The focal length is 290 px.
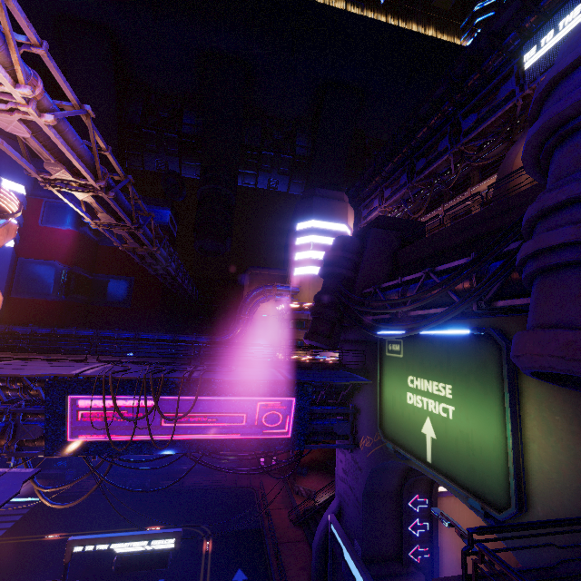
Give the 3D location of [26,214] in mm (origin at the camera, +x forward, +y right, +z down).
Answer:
(40500, -36766, -10568)

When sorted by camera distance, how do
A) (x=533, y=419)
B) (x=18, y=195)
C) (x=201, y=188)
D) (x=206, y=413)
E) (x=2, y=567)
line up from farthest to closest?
1. (x=201, y=188)
2. (x=18, y=195)
3. (x=2, y=567)
4. (x=206, y=413)
5. (x=533, y=419)

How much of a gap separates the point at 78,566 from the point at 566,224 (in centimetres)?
3462

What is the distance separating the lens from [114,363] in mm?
14695

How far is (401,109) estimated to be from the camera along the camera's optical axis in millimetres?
67312

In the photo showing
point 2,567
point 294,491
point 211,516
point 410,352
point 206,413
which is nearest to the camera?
point 410,352

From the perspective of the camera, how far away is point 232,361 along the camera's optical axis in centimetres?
2045

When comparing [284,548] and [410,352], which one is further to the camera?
[284,548]

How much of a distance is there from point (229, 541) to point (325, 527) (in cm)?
1049

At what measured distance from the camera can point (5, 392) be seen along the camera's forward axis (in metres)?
16.2

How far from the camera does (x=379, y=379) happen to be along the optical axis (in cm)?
1587

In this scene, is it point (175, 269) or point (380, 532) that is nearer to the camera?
point (380, 532)

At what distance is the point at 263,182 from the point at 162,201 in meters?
27.6

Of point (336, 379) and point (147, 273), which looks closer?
point (336, 379)

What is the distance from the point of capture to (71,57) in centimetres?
5391

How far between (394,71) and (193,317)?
6561 cm

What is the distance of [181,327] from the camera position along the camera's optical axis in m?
59.7

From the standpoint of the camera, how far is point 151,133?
6338 centimetres

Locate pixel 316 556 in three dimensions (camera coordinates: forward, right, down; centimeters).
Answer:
(2016, 180, 1849)

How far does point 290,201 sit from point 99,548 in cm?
7453

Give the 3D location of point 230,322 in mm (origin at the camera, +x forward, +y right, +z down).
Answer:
(62062, -12897, 6885)

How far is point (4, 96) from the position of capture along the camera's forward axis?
8055mm

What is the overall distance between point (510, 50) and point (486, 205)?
15368 mm
